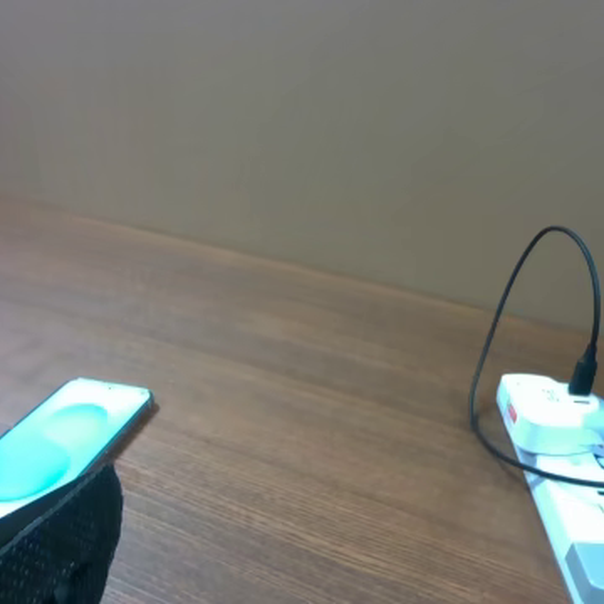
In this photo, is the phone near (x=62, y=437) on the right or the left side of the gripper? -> left
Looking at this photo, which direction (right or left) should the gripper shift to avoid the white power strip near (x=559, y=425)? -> left
